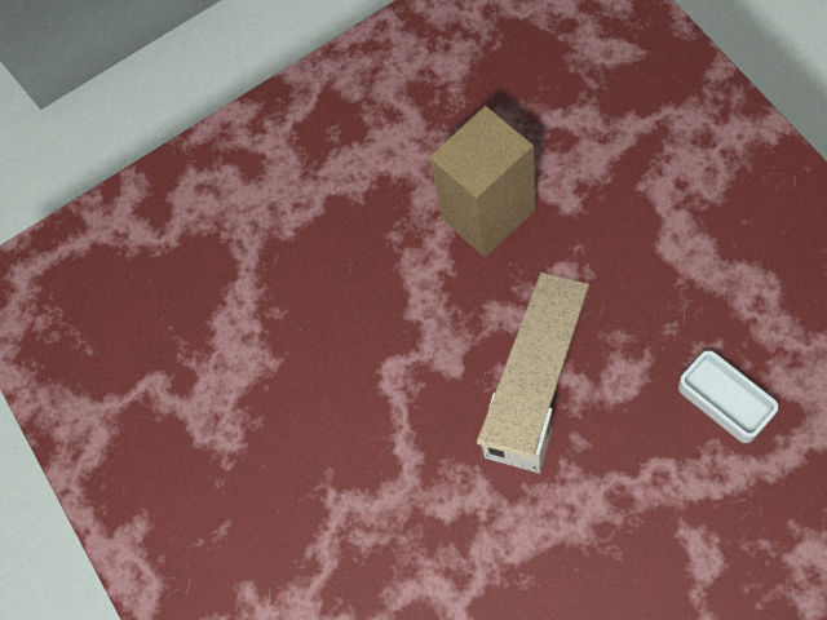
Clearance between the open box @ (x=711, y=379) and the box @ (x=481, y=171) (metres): 0.238 m
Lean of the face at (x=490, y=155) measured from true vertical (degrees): 90 deg
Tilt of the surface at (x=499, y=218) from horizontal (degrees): 90 deg
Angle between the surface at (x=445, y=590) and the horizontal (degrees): 0 deg
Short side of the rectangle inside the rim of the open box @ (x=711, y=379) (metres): 0.040 m
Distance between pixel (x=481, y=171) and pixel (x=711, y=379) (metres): 0.313 m
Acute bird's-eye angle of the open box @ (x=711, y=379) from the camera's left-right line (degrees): 44 deg
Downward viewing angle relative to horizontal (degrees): 68 deg
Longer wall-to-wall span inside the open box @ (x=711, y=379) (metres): 0.083 m
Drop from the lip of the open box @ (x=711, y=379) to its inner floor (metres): 0.020 m
